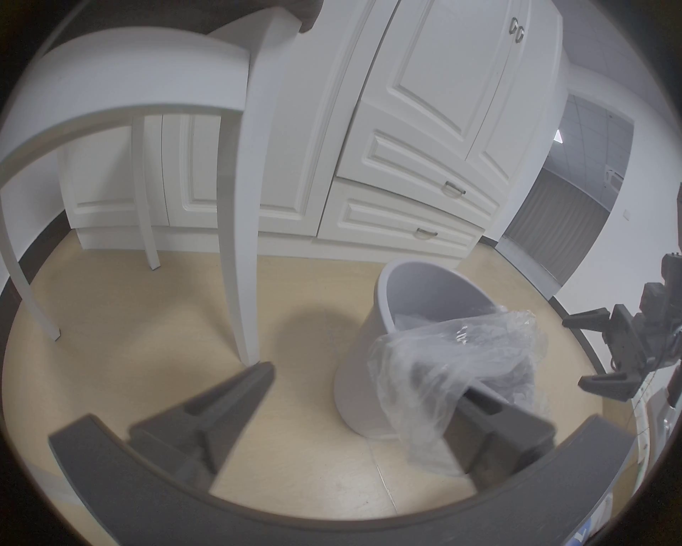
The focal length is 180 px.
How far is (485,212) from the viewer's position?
641 millimetres

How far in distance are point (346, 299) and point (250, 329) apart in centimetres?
30.7

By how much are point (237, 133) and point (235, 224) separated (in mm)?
62

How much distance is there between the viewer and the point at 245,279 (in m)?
0.163

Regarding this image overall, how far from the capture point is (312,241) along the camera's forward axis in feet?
1.761

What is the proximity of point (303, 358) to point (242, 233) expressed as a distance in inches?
11.08

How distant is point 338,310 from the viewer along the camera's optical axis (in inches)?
17.91

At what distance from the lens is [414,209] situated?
54.7cm

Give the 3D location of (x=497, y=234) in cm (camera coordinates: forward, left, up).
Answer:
(173.2, -184.6, 46.4)

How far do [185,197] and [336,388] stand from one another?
514mm

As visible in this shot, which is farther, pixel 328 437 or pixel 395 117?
pixel 395 117

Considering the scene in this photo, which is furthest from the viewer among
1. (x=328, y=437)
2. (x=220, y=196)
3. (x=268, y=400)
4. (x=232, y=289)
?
(x=268, y=400)

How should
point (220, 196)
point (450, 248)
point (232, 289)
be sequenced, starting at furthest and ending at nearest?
point (450, 248) → point (232, 289) → point (220, 196)

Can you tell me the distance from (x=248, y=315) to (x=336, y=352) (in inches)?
8.88

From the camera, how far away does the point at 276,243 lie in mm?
504

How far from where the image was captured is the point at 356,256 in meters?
0.630

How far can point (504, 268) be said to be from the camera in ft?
4.479

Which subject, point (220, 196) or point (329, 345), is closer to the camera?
point (220, 196)

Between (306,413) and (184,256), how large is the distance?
1.609 feet

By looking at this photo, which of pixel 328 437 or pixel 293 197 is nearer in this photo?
pixel 328 437

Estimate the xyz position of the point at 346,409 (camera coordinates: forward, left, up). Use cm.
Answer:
(23.9, -0.9, -20.6)

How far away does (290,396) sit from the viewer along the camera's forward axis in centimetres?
27.1

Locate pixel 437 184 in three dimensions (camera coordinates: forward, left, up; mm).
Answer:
(492, -297, 274)
